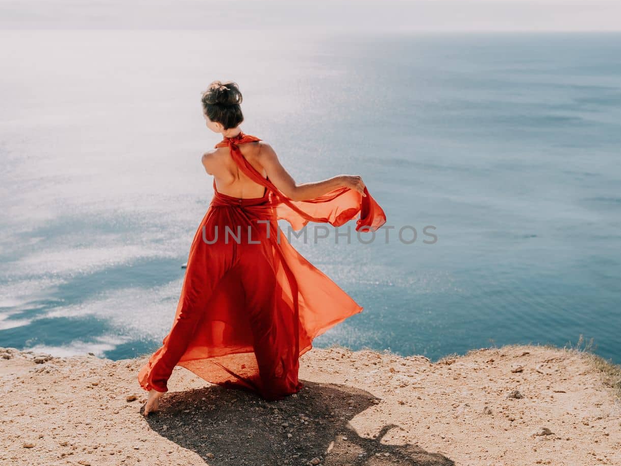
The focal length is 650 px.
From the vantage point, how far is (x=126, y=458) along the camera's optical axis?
4.93 meters

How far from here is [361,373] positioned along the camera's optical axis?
6.94 meters

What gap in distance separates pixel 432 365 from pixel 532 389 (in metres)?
1.28

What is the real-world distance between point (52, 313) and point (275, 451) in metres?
29.7

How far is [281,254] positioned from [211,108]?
1.47m

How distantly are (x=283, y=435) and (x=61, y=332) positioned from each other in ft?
88.8

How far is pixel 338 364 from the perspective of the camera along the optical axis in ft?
23.8

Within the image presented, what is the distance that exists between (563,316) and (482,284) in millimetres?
5769

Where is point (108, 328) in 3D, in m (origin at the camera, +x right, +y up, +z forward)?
(-9.58, -4.56, 30.88)

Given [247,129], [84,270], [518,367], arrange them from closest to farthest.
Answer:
1. [518,367]
2. [84,270]
3. [247,129]

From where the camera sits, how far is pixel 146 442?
5.16m

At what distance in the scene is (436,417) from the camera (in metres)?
5.86

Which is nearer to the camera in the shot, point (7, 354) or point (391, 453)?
point (391, 453)

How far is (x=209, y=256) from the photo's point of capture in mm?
5455

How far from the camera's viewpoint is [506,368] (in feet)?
24.2

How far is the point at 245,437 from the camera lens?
17.1 feet

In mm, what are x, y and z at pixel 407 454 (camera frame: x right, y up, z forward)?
(766, -1750, 5106)

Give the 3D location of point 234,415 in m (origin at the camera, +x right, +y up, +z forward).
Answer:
(-0.65, -1.56, 5.54)

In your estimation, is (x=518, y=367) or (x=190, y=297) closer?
(x=190, y=297)

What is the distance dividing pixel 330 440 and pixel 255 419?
2.18ft

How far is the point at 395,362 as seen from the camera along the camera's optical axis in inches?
294

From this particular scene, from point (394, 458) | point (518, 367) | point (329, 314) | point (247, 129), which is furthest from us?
point (247, 129)

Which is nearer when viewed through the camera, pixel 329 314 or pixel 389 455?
pixel 389 455
